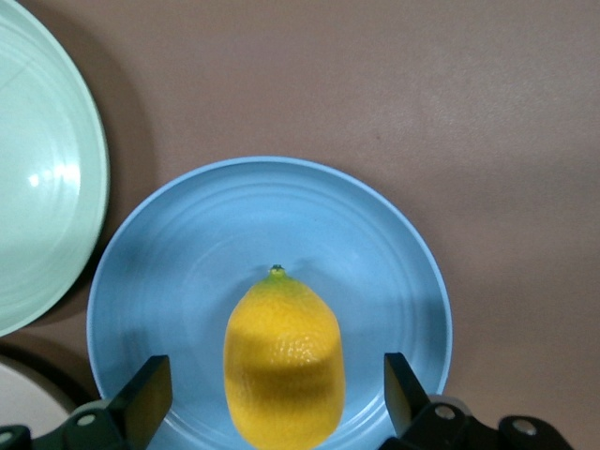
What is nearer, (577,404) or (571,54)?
(571,54)

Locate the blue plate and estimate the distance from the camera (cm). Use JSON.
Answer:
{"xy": [374, 233], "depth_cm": 19.6}

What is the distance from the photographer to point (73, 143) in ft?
0.663

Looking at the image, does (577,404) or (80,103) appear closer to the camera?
(80,103)

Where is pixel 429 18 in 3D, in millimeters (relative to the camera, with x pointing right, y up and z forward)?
(70, 114, 197)

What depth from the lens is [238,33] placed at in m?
0.201

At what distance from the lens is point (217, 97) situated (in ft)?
0.673

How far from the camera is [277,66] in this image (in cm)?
20.2

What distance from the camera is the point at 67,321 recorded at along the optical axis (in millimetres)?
225

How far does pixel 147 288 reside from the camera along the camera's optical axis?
205mm

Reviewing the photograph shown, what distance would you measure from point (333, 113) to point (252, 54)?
56 mm

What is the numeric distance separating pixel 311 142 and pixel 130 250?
116mm

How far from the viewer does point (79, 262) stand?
195 millimetres

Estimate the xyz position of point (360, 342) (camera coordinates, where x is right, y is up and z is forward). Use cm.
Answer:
(3.3, -6.7, 20.8)

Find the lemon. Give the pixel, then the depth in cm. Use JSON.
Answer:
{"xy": [283, 370], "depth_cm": 15.4}

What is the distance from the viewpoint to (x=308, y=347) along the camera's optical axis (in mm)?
158

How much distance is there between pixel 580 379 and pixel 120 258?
0.908 feet

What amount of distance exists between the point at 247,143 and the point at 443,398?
0.518 ft
